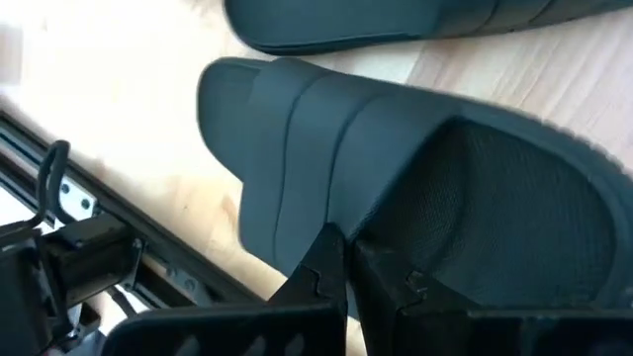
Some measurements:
Which is closer to the camera if you compare the surface at column 315, row 29 and the surface at column 467, row 271? Answer: The nearer one is the surface at column 467, row 271.
Which is closer to the camera if you compare the surface at column 500, row 100 and the surface at column 168, row 287? Answer: The nearer one is the surface at column 500, row 100.
Which is closer to the camera if you compare the surface at column 412, row 131 and the surface at column 23, row 258? Answer: The nearer one is the surface at column 412, row 131.
How far is the surface at column 412, row 131 to the surface at column 467, row 271, in mm? Answer: That's roughly 55 mm.
